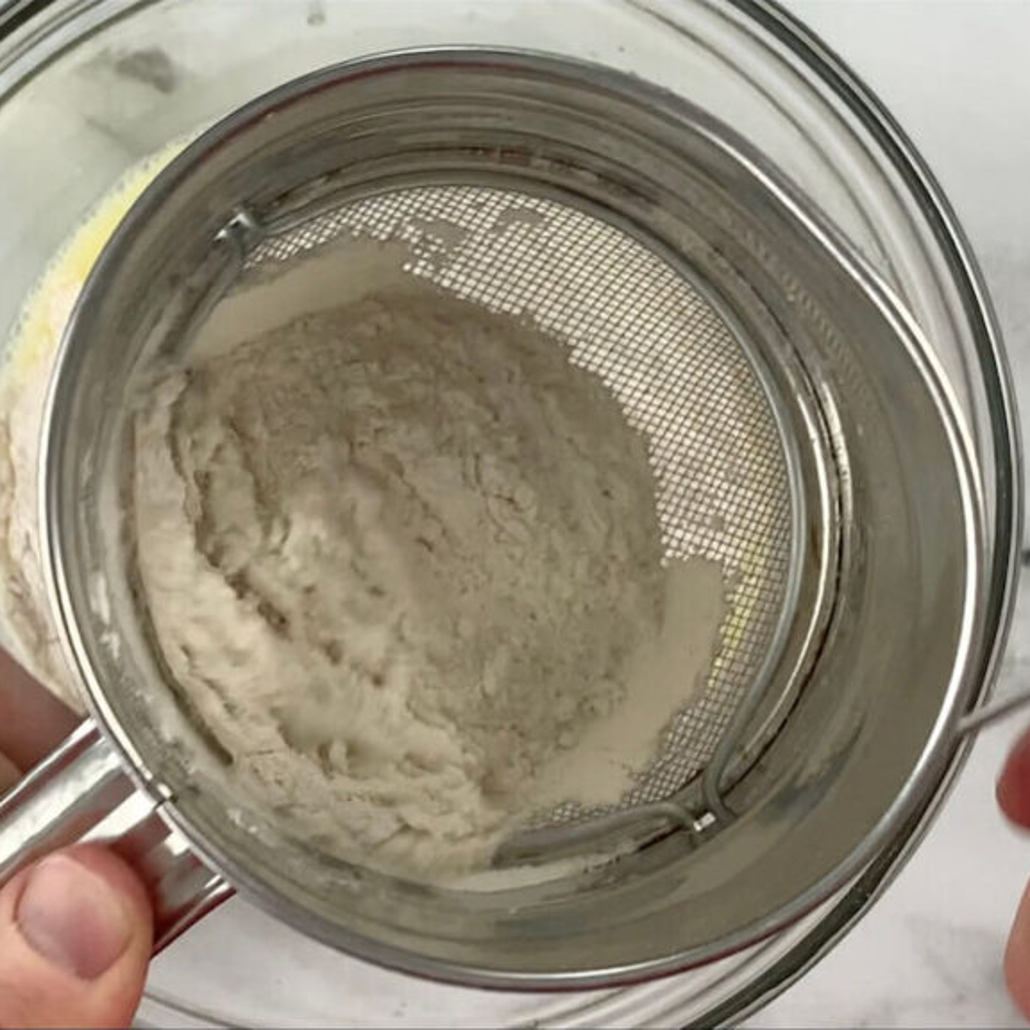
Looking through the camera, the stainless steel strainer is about 0.366 metres away.
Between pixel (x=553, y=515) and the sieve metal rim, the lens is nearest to the sieve metal rim.
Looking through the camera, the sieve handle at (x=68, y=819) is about 0.298 metres away.
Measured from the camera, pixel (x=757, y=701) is 0.367 metres away.
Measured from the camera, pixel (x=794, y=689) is 0.366 metres away.
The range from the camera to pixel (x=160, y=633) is 0.347 metres.
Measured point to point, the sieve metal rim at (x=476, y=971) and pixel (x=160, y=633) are 0.082 metres apart.
